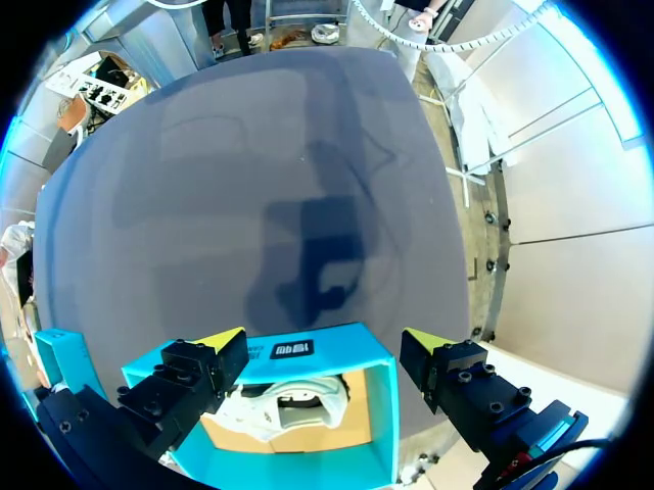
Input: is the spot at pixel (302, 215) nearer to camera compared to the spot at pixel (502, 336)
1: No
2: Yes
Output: 2
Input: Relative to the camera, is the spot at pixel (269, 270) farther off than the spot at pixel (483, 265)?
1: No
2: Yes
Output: 1
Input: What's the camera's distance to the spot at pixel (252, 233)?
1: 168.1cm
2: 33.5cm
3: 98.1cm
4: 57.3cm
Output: 2
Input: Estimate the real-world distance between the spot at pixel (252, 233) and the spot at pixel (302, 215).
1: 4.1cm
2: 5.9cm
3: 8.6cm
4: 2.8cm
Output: 3
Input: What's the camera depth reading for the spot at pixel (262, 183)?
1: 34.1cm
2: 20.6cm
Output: 1
